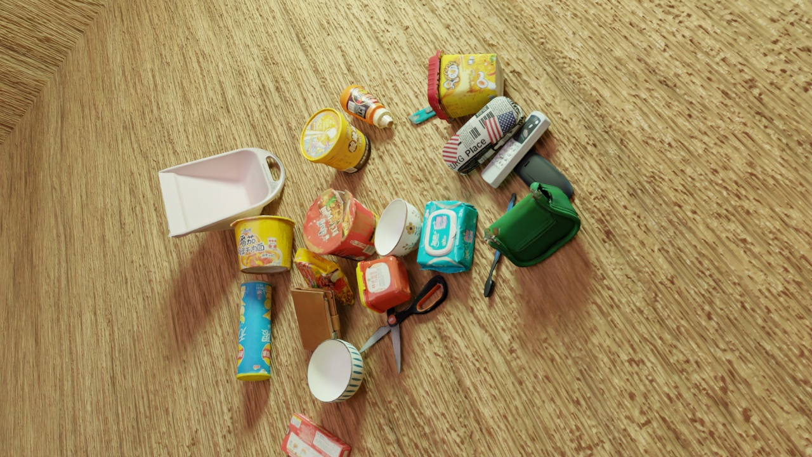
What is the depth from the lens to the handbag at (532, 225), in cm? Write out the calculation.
Edges: (504, 255), (566, 195)
Physical span parallel to the image plane ≈ 13.5 cm
Span in pixels = √((566 − 504)² + (255 − 195)²) = 86 px
Focal length ≈ 580 px
Depth = focal length × physical span / span in pixels = 580 × 13.5 / 86 = 91.0 cm
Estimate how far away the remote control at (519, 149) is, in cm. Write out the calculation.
Edges: (544, 114), (487, 182)
Physical span parallel to the image plane ≈ 15.6 cm
Span in pixels = √((544 − 487)² + (182 − 114)²) = 89 px
Depth = focal length × physical span / span in pixels = 580 × 15.6 / 89 = 101.7 cm
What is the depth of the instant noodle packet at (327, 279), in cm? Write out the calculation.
Edges: (294, 260), (352, 291)
Physical span parallel to the image plane ≈ 13.4 cm
Span in pixels = √((352 − 294)² + (291 − 260)²) = 66 px
Depth = focal length × physical span / span in pixels = 580 × 13.4 / 66 = 117.8 cm
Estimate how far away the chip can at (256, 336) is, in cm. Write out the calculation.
Edges: (257, 281), (253, 380)
Physical span parallel to the image plane ≈ 21.9 cm
Span in pixels = √((257 − 253)² + (380 − 281)²) = 99 px
Depth = focal length × physical span / span in pixels = 580 × 21.9 / 99 = 128.3 cm
